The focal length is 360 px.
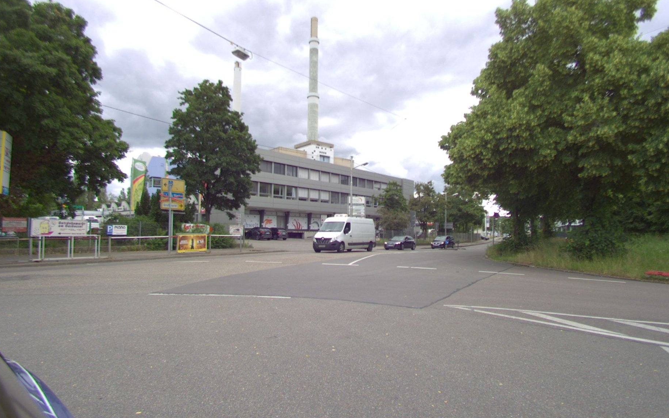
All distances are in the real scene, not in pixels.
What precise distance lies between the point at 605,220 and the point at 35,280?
20.6 m

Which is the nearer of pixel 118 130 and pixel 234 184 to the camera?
pixel 118 130

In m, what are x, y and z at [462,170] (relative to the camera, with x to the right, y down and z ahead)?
(6.45, -1.90, 18.42)

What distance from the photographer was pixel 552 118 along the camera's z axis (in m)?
15.6

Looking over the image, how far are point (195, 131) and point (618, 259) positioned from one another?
26.2m

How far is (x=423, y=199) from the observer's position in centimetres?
5719

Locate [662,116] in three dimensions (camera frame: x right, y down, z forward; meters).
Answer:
(11.33, -3.12, 12.79)

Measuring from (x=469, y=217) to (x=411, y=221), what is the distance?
34230 mm

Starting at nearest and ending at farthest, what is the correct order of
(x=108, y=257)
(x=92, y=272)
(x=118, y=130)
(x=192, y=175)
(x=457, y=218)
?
(x=92, y=272)
(x=108, y=257)
(x=118, y=130)
(x=192, y=175)
(x=457, y=218)

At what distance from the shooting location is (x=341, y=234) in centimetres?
2368

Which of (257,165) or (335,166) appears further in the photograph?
(335,166)

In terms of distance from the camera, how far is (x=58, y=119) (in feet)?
53.3

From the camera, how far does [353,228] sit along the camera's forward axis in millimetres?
24908

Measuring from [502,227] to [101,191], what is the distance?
27.0 meters

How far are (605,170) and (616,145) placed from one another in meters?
0.99

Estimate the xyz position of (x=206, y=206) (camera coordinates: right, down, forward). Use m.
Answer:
(-10.23, -0.16, 28.74)

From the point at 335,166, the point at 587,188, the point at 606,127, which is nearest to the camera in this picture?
the point at 606,127

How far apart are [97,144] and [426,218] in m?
46.3

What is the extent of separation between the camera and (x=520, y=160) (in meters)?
15.9

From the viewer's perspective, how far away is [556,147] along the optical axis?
1556cm

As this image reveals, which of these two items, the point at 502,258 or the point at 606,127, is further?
the point at 502,258

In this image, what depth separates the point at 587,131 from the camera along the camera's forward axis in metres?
13.9

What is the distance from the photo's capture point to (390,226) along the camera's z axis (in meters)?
47.6
